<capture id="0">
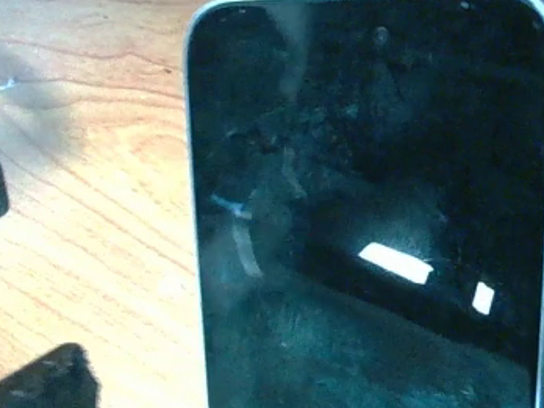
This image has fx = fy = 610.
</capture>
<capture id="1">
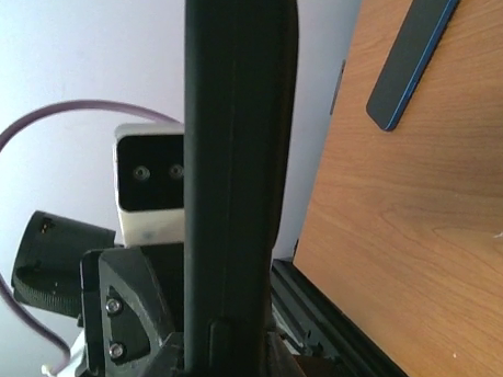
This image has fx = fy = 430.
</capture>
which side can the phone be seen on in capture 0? right
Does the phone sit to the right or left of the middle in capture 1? right
